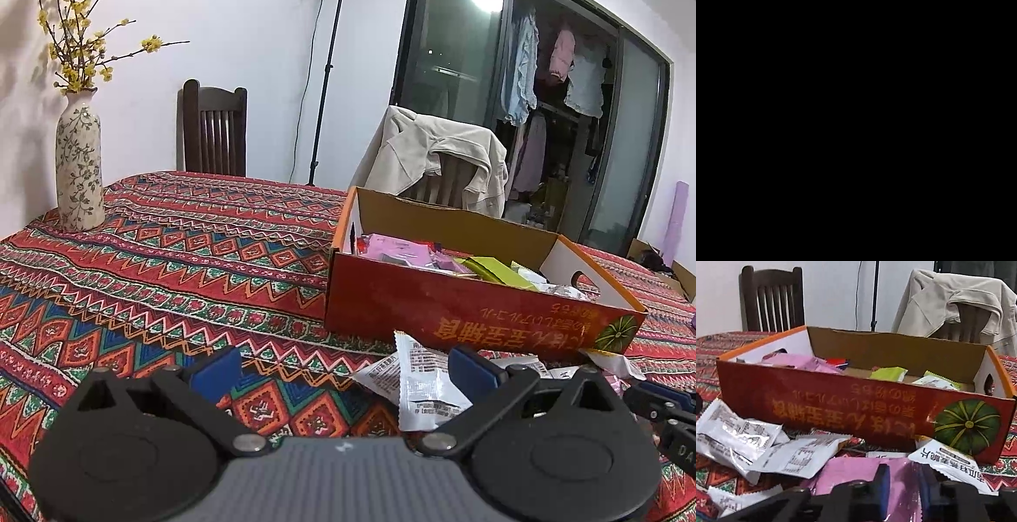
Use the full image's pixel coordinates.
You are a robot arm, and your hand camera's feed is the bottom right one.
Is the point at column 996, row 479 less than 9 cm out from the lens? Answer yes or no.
No.

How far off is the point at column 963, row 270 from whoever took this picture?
Around 177 cm.

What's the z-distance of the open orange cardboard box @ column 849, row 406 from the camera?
Around 25 cm.

